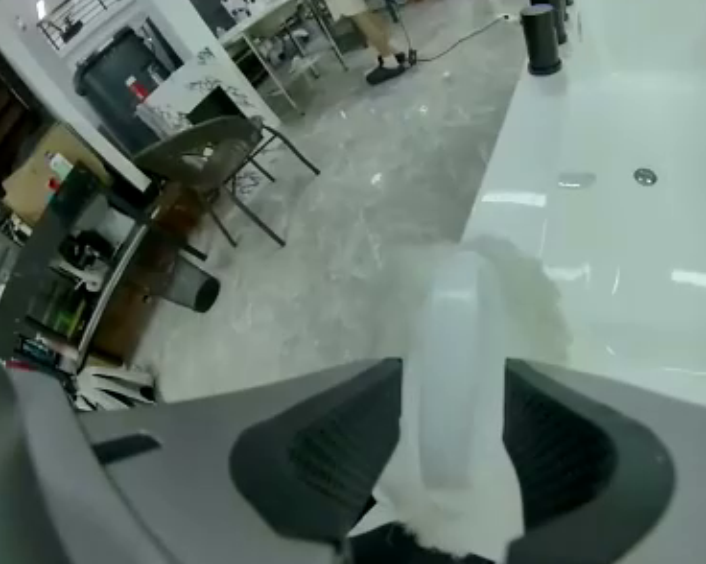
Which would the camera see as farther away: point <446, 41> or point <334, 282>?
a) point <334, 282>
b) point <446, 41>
b
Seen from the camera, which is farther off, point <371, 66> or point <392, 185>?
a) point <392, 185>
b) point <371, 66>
b
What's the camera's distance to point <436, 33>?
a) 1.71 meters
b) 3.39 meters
a
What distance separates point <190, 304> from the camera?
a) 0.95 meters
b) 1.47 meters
b
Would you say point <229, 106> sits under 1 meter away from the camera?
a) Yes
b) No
b
